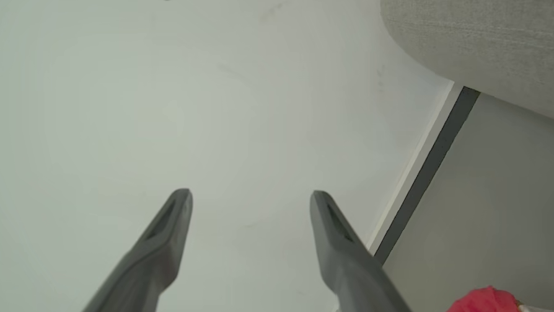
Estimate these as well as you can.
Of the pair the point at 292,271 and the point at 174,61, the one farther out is the point at 292,271.
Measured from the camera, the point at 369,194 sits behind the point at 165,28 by 20.0 cm.
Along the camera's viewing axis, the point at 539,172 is 48.4 cm out.
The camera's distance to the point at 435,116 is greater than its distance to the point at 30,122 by 11.1 cm.
